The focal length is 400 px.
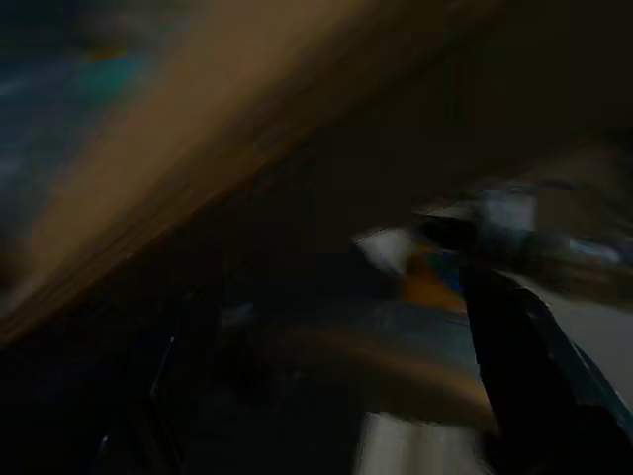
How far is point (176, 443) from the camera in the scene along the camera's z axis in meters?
0.075

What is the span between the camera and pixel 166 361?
7.5cm

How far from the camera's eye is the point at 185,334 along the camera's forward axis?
84 mm

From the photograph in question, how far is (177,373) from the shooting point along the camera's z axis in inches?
3.07

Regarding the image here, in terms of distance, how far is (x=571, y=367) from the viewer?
7.1 cm

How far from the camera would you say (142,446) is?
0.070 m

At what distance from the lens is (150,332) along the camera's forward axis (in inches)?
3.16

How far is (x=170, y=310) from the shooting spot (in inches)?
3.33
